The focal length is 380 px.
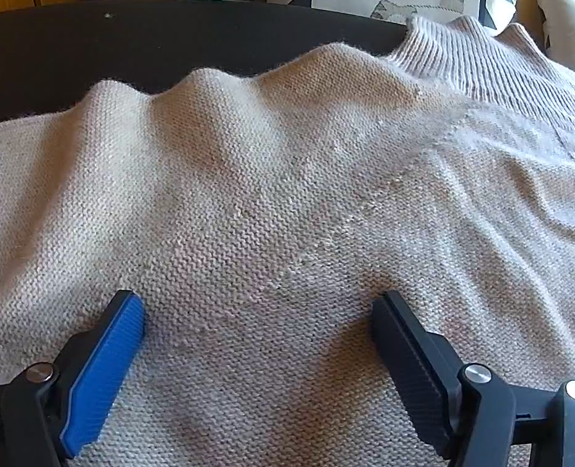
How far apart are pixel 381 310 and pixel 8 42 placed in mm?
339

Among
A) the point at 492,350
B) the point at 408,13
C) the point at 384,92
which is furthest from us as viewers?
the point at 408,13

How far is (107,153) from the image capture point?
13.7 cm

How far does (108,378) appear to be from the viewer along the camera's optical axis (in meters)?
0.082

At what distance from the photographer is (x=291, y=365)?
0.350ft

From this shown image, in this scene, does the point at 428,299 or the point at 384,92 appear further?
the point at 384,92

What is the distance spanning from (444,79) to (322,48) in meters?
0.077

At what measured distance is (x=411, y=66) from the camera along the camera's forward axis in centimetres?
20.7

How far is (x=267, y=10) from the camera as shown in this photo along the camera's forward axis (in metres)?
0.262

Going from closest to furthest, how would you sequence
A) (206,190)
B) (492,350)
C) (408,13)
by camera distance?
1. (492,350)
2. (206,190)
3. (408,13)

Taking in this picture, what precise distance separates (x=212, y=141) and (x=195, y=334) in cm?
8.0

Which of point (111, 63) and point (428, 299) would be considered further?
point (111, 63)

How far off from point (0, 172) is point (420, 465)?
0.198 m

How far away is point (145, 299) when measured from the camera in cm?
11.3

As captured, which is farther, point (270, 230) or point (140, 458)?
point (270, 230)

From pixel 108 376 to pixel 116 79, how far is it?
180 mm

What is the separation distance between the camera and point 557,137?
0.185 m

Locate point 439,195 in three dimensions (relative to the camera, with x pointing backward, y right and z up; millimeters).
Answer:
(-148, 63, 15)

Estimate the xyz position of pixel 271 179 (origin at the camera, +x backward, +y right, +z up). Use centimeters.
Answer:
(-14.4, -0.6, 2.1)

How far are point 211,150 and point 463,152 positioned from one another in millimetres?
116

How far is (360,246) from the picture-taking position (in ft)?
0.432

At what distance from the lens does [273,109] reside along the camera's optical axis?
0.171 m

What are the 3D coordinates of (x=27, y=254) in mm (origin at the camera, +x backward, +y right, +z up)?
(-109, -89, -9)
